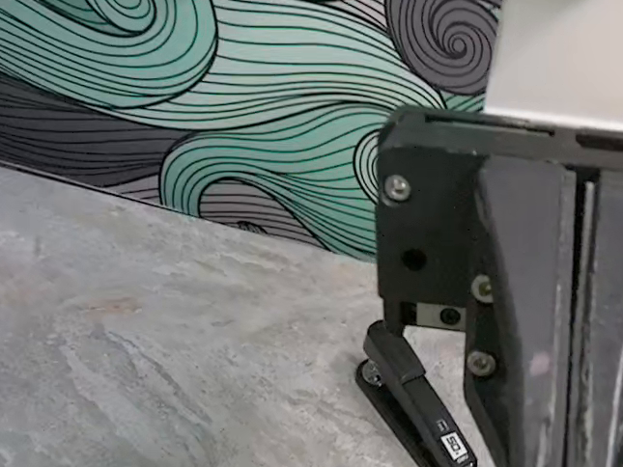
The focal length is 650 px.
<question>Judging from the image, how far is the point at column 293, row 116 from the point at column 453, row 451? I need it in millimetres. Tell me briefly.</question>
<answer>About 396 millimetres.</answer>
<question>Camera distance of the point at column 453, row 451? I need it in millimetres. Tell me briefly.</question>
<answer>Approximately 492 millimetres.</answer>
<question>camera to the point at column 601, row 2 distance pls
I need it in millimetres. Tell me briefly.</question>
<answer>I'd estimate 140 millimetres.</answer>
<question>Which one is more in the foreground, the point at column 505, row 342 or the point at column 330, row 272? Tell me briefly.</question>
<answer>I'd say the point at column 505, row 342.</answer>
<question>Which of the point at column 293, row 116 and the point at column 346, row 331 is at the greater distance from the camera? Tell me briefly.</question>
<answer>That would be the point at column 293, row 116.</answer>
